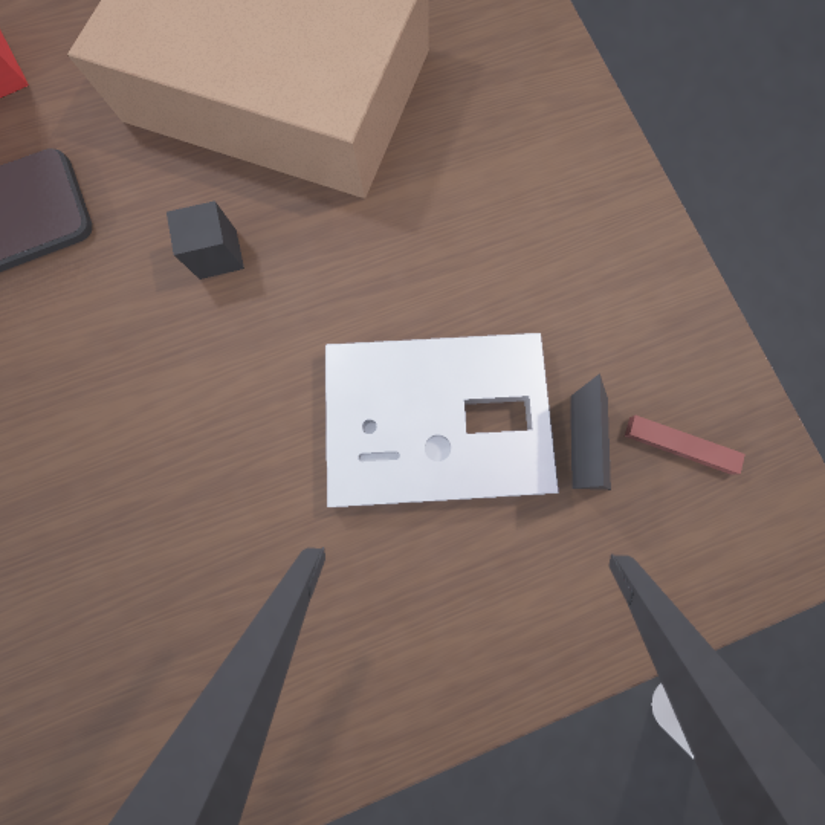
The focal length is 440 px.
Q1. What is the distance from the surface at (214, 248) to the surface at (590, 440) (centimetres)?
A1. About 23.8 centimeters.

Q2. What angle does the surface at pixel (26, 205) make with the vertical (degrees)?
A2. About 90 degrees.

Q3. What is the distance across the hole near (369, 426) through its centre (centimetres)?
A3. About 0.9 centimeters.

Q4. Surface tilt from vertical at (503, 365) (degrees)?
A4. About 90 degrees.

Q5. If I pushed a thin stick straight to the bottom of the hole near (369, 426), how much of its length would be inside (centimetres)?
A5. About 1.0 centimeters.

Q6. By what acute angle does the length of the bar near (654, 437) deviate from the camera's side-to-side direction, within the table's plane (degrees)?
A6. About 21 degrees.

